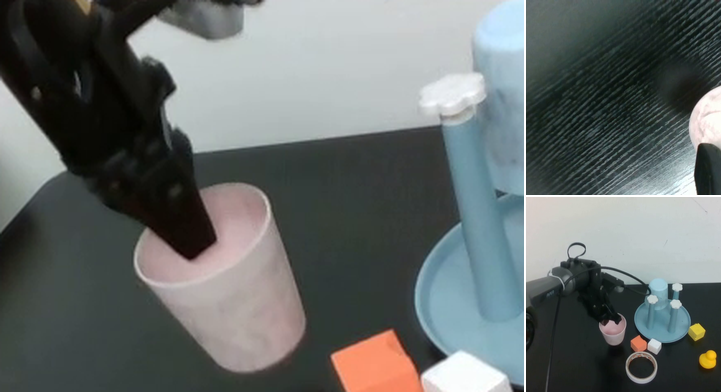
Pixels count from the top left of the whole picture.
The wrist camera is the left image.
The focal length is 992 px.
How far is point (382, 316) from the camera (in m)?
0.567
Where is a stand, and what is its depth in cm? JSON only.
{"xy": [489, 345], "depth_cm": 50.0}
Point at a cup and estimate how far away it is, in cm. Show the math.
Location: (229, 288)
Edge pixels: (179, 320), (282, 245)
Size in the image = sqrt((282 - 179)**2 + (320 - 245)**2) = 127 px
True size ~ 6.6 cm
Depth = focal length * true size / size in the image = 992 * 6.6 / 127 = 51.6 cm
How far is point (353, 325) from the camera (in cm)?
57.1
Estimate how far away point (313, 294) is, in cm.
61.1
